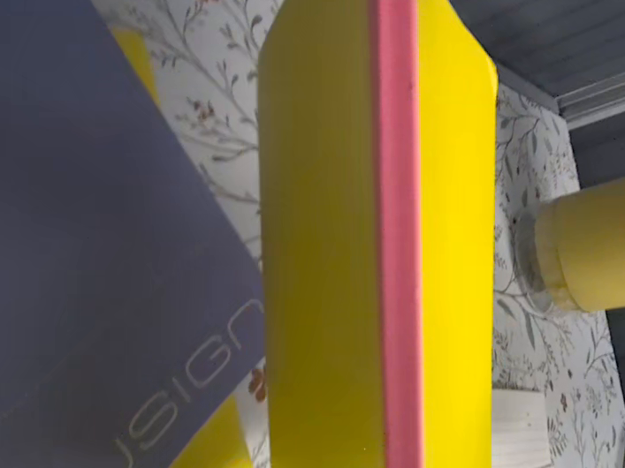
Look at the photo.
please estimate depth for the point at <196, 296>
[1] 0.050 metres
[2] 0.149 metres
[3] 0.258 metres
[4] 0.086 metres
3
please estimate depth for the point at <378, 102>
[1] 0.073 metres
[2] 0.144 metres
1
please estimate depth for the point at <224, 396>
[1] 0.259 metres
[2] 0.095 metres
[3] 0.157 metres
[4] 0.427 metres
1
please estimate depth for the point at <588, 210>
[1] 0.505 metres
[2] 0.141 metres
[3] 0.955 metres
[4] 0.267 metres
1
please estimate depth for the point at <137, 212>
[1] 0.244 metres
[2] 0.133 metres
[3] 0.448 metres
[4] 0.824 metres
1
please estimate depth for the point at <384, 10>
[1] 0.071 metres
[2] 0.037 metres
1
